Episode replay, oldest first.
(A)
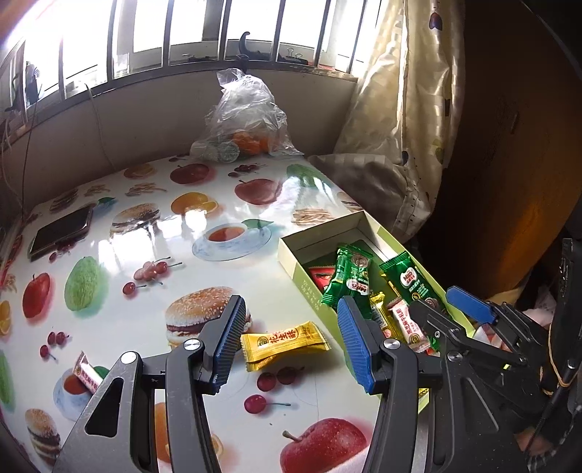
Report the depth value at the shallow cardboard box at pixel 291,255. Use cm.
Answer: The depth is 24.1 centimetres.
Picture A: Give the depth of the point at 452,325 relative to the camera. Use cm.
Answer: About 11.5 centimetres.
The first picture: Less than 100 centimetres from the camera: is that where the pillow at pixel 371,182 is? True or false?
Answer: True.
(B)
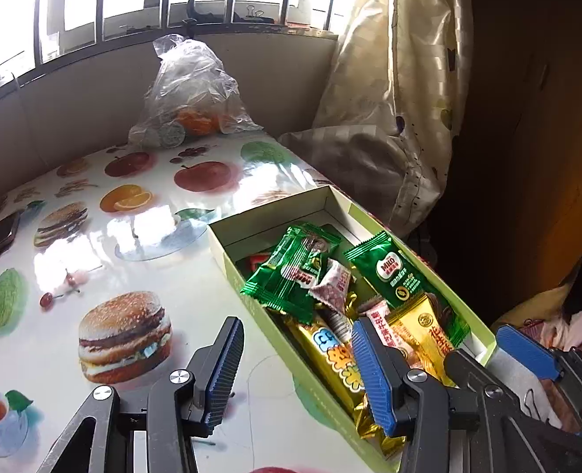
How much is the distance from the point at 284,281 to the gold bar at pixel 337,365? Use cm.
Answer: Straight line: 7.2 centimetres.
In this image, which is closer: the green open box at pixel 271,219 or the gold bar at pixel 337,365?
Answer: Closer: the gold bar
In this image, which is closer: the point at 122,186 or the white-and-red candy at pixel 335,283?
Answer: Looks like the white-and-red candy at pixel 335,283.
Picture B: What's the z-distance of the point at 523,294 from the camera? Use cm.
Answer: 61.5 centimetres, roughly.
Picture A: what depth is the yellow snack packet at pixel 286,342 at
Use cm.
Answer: 19.1 centimetres or so.
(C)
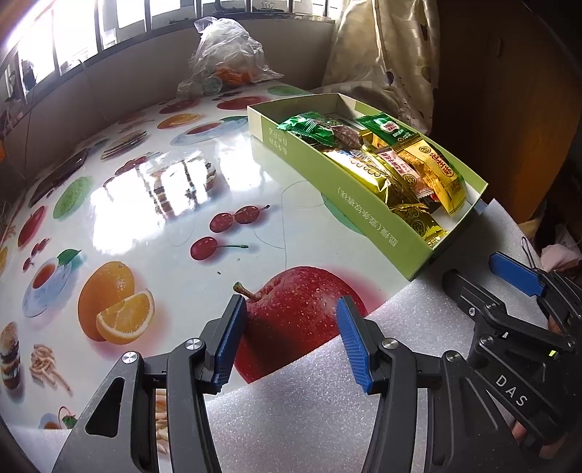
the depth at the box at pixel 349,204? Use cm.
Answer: 15.7 centimetres, roughly.
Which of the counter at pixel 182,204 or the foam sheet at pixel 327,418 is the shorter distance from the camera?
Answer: It looks like the foam sheet is nearer.
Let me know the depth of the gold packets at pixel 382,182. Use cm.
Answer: It's about 13.6 centimetres away.
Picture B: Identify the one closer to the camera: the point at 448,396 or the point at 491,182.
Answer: The point at 448,396 is nearer.
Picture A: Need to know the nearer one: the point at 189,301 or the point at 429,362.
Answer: Closer: the point at 429,362
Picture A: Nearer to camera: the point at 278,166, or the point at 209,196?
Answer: It's the point at 209,196.
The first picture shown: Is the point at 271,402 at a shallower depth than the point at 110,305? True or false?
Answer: True.
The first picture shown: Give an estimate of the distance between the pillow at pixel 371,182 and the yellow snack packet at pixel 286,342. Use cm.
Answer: About 54.5 centimetres.
